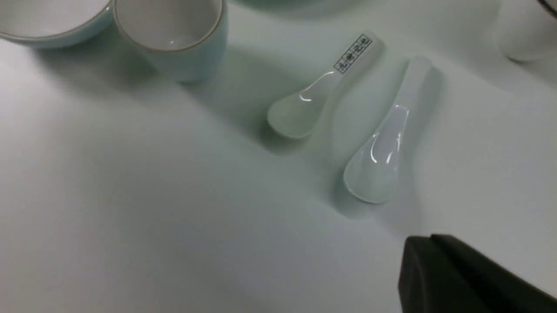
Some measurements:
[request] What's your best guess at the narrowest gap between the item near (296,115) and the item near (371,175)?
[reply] about 0.026 m
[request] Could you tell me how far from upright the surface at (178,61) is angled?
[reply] about 5 degrees
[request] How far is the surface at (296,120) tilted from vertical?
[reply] about 85 degrees
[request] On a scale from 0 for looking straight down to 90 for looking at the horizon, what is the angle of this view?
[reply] about 16 degrees
